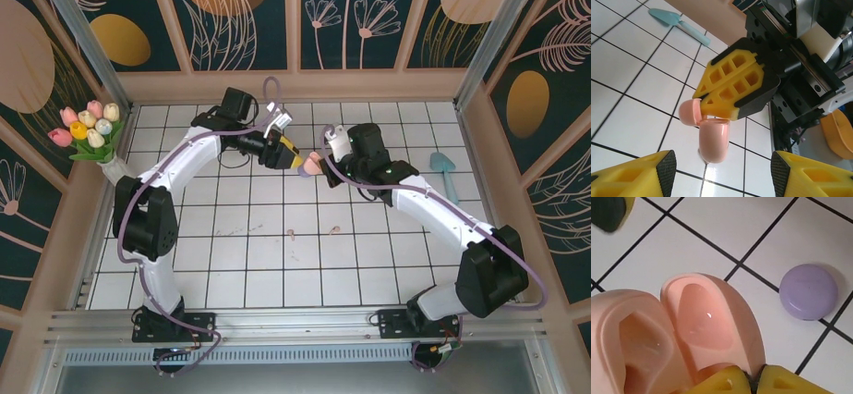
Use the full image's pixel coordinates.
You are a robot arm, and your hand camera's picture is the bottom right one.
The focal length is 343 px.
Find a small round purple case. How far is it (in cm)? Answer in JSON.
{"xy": [809, 291], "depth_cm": 28.5}
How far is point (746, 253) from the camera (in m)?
0.33
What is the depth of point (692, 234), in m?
0.34
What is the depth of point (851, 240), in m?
0.32
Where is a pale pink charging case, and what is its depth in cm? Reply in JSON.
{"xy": [661, 345], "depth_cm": 8.7}
